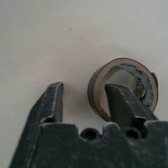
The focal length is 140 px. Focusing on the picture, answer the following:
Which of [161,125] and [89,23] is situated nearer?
[161,125]

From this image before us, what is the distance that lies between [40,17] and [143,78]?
0.095 metres

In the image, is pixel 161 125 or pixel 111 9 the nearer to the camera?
pixel 161 125

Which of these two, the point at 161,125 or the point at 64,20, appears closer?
the point at 161,125

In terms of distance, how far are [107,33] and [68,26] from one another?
0.033 m

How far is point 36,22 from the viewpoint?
0.104 m

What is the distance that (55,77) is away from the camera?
0.353 feet

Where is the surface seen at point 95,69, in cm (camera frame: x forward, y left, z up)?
(11.3, -0.9, 1.1)

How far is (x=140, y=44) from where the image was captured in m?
0.123

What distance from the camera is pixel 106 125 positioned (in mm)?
62

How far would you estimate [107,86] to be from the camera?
0.370 feet

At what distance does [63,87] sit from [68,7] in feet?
0.212

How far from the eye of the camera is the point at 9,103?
0.099 meters

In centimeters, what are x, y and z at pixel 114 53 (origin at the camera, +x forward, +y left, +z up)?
(11.7, -2.5, 2.5)

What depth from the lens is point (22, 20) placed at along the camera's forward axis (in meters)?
0.102

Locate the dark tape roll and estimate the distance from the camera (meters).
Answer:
(95,91), 0.099 meters

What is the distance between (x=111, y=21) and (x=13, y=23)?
7.9 cm

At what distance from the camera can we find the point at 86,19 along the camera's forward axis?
0.114 m
